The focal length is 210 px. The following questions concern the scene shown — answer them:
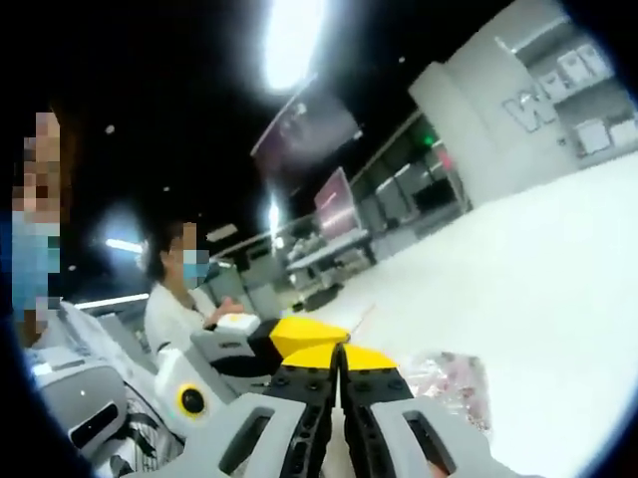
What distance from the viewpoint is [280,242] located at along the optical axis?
187.19 inches

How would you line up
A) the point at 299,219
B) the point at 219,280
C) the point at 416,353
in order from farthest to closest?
the point at 299,219, the point at 219,280, the point at 416,353

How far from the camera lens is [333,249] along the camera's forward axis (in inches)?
28.10

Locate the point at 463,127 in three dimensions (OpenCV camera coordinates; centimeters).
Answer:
(164.7, -148.2, 195.3)

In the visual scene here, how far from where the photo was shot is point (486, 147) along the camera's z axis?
1807 millimetres

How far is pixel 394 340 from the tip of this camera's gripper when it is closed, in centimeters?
15.3

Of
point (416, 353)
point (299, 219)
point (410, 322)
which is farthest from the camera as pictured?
point (299, 219)

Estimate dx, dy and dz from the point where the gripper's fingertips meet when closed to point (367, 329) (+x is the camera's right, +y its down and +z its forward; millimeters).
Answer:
(47, 77, 189)

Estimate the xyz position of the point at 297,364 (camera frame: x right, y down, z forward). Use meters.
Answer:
(-0.015, 0.052, 0.082)

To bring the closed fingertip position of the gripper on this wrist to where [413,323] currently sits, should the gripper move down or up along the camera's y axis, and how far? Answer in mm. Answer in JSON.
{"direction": "down", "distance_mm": 51}

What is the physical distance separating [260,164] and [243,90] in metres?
1.529

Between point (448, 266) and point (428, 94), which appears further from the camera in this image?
point (428, 94)

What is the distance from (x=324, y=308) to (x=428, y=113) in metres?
2.953

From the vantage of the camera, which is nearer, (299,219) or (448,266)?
(448,266)

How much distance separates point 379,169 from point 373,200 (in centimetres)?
74.0

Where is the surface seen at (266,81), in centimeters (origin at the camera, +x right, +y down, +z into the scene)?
(-69.4, -178.2, 168.0)

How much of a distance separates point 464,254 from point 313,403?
1.548 feet

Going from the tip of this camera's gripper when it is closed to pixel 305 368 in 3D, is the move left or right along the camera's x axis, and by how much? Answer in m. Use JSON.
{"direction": "left", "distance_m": 0.022}

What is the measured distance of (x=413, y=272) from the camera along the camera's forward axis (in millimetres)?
497

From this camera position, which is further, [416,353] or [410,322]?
[410,322]

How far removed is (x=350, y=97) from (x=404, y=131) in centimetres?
130.3

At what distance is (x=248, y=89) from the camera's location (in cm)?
167.4

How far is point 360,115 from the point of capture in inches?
113.60

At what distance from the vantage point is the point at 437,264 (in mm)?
457

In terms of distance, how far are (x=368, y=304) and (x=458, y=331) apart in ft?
0.836

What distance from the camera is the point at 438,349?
0.181 m

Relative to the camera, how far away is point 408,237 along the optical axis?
2257 mm
